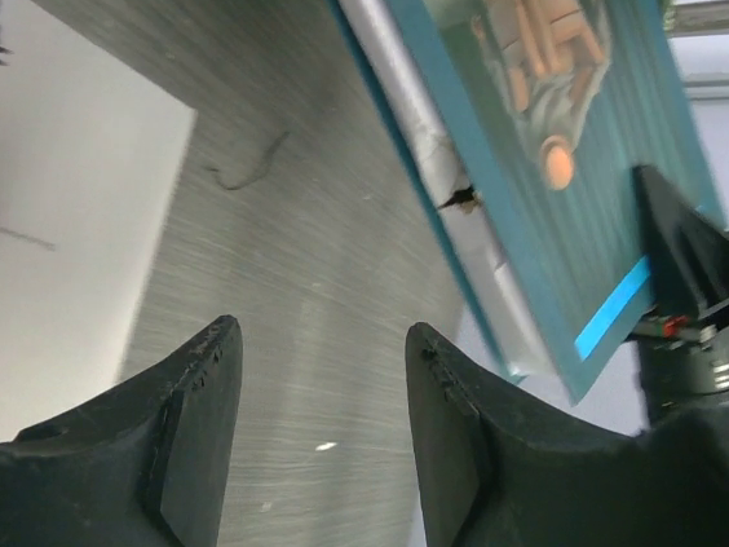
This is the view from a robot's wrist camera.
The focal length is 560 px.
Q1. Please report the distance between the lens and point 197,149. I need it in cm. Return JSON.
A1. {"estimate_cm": 35.7}

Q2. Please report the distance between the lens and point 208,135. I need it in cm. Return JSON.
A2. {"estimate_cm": 36.4}

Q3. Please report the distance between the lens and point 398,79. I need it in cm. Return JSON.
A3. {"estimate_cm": 22.0}

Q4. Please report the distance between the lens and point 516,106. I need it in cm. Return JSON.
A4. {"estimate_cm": 24.2}

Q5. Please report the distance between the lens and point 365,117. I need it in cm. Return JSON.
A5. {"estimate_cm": 52.7}

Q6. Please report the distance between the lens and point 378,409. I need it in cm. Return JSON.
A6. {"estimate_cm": 63.3}

